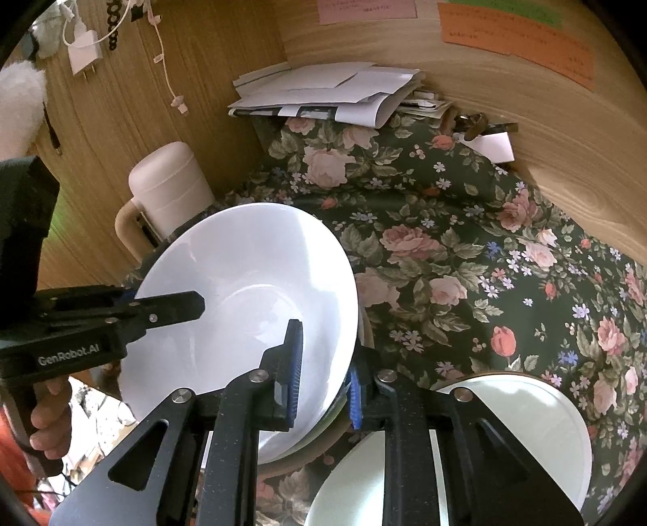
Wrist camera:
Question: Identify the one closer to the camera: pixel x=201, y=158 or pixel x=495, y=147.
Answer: pixel x=495, y=147

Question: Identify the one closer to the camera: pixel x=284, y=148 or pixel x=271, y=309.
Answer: pixel x=271, y=309

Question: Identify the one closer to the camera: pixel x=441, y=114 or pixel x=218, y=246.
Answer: pixel x=218, y=246

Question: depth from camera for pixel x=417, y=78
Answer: about 20.8 cm

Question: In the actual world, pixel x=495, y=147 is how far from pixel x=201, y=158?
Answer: about 35.7 cm

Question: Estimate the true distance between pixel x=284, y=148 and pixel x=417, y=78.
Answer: about 18.1 cm

